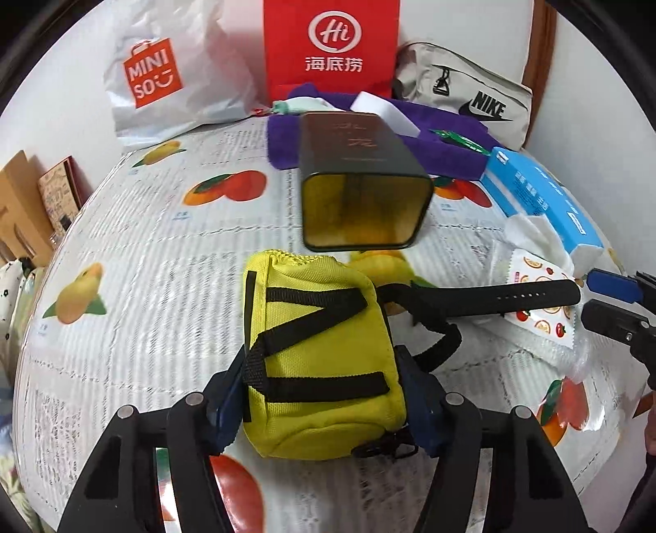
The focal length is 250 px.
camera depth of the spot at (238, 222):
0.186 m
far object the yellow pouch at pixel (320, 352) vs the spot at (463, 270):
the spot at (463, 270)
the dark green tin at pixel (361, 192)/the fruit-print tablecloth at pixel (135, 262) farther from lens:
the fruit-print tablecloth
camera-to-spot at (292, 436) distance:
0.078 m
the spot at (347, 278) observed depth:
0.127 m
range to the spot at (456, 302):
0.139 m
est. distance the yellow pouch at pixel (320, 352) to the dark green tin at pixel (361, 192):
0.089 m
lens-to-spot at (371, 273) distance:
0.163 m
